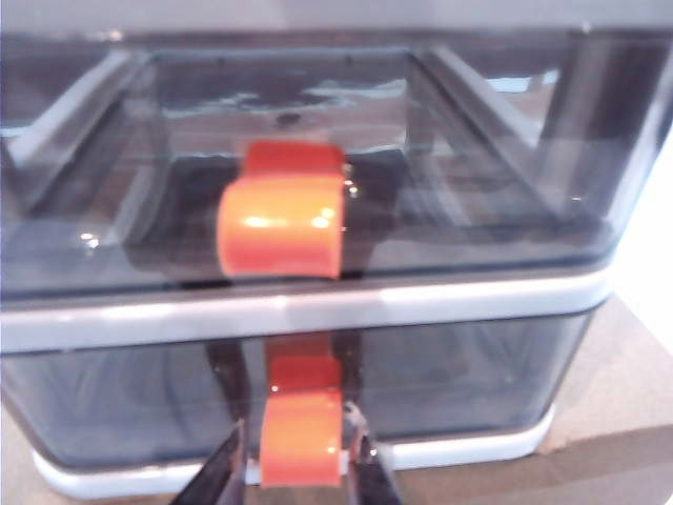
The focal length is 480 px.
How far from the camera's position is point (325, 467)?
8.8 centimetres

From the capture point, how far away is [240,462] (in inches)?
3.48

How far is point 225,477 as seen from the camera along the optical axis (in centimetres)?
8.1

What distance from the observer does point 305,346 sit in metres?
0.106
